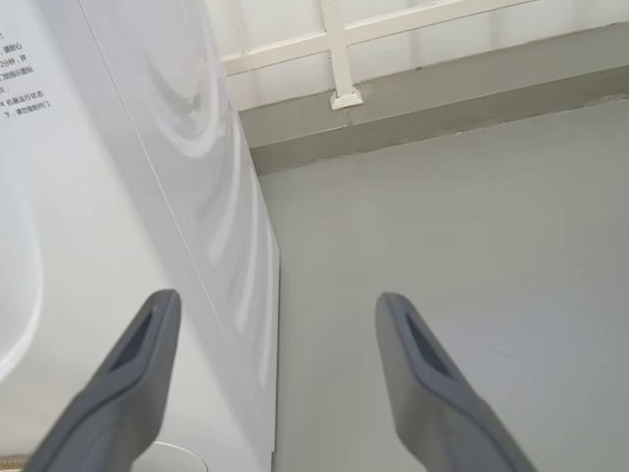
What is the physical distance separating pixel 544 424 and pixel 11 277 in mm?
522

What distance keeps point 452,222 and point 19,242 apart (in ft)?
2.19

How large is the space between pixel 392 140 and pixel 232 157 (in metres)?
0.56

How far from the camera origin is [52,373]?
1.310ft

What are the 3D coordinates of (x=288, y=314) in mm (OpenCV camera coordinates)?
(-41, 116, 747)

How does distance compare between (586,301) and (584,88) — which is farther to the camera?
(584,88)

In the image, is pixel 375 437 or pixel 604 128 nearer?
pixel 375 437

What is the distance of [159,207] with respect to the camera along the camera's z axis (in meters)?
0.35

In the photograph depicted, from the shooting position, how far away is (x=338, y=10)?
1.03 meters

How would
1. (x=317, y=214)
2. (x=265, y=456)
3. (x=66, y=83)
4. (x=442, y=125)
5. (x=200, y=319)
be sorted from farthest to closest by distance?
(x=442, y=125) > (x=317, y=214) > (x=265, y=456) > (x=200, y=319) > (x=66, y=83)

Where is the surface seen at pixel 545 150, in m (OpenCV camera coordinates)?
(0.420, -0.158, 0.961)

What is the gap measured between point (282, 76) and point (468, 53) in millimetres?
445

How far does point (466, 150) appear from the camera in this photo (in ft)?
3.36

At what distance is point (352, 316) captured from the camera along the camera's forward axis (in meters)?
0.72

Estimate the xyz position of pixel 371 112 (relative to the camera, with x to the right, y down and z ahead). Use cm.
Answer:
(12.2, -27.1, 110.6)

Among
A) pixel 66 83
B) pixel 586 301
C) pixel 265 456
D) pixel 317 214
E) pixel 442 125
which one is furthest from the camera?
pixel 442 125

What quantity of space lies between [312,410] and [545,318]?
12.13 inches

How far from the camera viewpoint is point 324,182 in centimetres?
104.3

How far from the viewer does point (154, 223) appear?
13.34 inches

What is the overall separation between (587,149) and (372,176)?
1.241ft

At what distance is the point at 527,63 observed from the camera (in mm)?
1121

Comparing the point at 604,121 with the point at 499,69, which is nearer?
the point at 604,121

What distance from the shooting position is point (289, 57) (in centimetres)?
107.9
